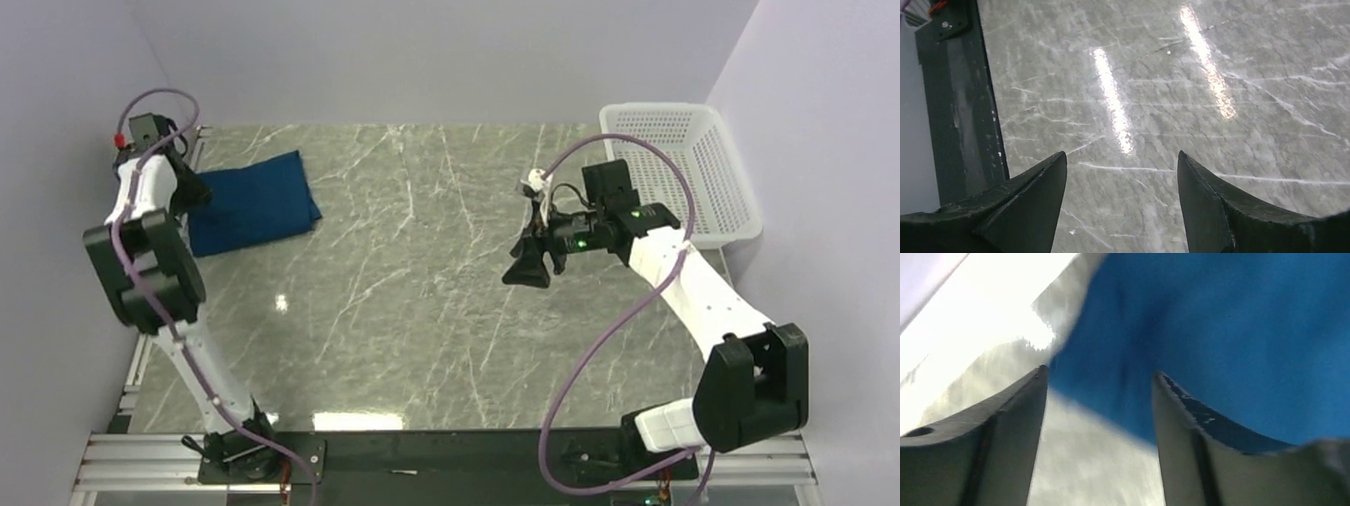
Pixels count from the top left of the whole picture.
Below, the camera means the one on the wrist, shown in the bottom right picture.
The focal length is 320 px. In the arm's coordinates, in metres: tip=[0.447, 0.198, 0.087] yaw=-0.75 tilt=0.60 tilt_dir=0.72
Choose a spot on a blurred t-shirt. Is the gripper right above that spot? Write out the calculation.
Blurred t-shirt: at (1241, 281)
Where the gripper would land: (1096, 337)
Gap right in the image: about 0.093 m
Gap up in the image: about 0.039 m
Image right, in the arm's axes = (cos(yaw), sin(yaw)) = (cos(-0.75), sin(-0.75)) = (0.732, -0.682)
Image up, in the arm's axes = (-sin(yaw), cos(yaw)) = (0.682, 0.732)
Move = gap right * image right + gap up * image up = 0.093 * (0.732, -0.682) + 0.039 * (0.682, 0.732) = (0.095, -0.035) m
Goal = tip + move = (0.447, 0.198) + (0.095, -0.035) = (0.542, 0.163) m
Distance to move = sqrt(0.095^2 + (-0.035)^2) = 0.101 m
Lined up (within 0.02 m)? 0.101 >= 0.02, so no
